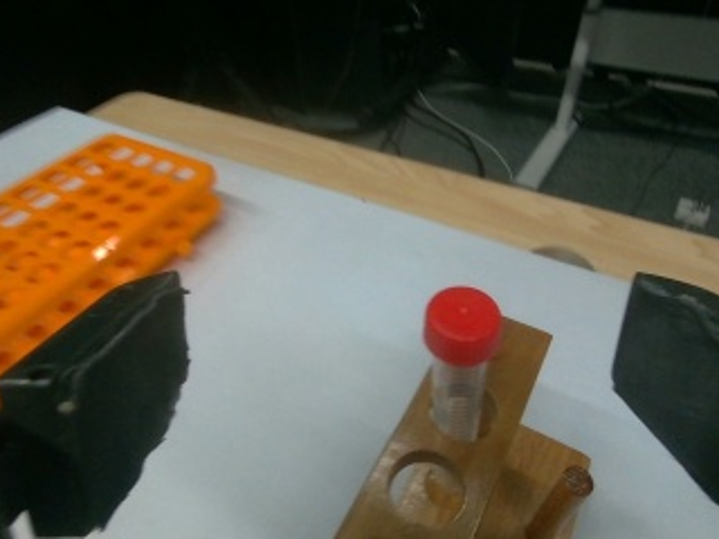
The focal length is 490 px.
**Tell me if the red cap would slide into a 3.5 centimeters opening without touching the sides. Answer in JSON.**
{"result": true}

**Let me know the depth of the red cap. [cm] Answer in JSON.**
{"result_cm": 13.1}

